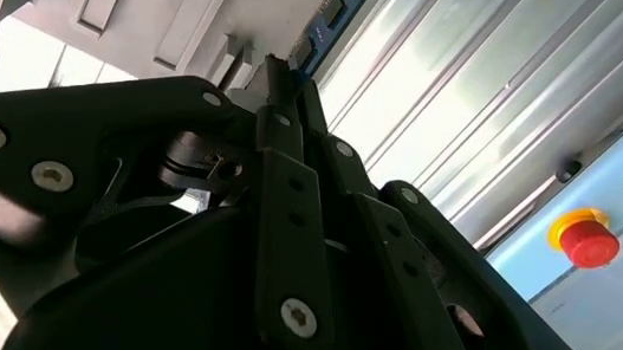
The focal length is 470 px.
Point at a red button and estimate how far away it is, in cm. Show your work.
Pixel: (591, 246)
Opposite edges: (572, 261), (605, 229)
Span in the image = sqrt((605 - 572)**2 + (261 - 229)**2) = 46 px
Physical span ~ 2.7 cm
Distance = focal length * physical span / span in the image = 470 * 2.7 / 46 = 27.6 cm
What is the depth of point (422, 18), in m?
0.258
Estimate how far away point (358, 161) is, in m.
0.129
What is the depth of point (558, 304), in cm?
33.6
